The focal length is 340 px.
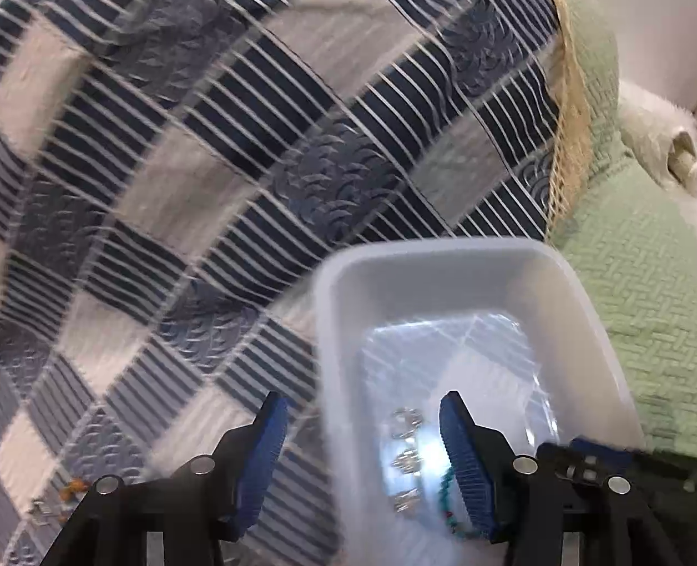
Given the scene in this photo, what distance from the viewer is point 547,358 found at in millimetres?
258

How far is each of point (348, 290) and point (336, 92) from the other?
0.136 metres

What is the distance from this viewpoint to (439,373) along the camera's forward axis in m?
0.265

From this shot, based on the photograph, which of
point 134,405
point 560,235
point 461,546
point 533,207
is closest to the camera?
point 461,546

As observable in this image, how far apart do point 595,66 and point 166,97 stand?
13.95 inches

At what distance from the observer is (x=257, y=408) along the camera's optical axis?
0.771ft

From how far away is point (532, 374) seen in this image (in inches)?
10.33

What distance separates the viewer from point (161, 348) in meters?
0.251

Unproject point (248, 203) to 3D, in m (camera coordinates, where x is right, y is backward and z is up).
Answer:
(-0.068, -0.222, 0.055)

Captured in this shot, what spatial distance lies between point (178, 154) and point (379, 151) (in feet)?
0.425

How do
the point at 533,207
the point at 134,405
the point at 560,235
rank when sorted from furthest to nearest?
the point at 560,235, the point at 533,207, the point at 134,405

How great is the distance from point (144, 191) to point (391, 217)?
0.179 metres

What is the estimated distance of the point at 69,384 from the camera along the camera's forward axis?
0.219 metres

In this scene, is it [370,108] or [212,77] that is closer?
[212,77]

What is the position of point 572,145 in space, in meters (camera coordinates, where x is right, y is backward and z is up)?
(0.183, -0.223, 0.120)

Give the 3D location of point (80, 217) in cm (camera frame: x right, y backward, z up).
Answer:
(-18.6, -18.0, 5.0)

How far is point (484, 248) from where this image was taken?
0.256 metres

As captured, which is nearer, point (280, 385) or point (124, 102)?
point (124, 102)

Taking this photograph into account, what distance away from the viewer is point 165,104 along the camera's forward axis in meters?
0.164

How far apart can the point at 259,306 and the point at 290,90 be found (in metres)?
0.169

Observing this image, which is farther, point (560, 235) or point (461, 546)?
point (560, 235)

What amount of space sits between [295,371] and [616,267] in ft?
1.027

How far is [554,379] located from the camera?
0.248 metres
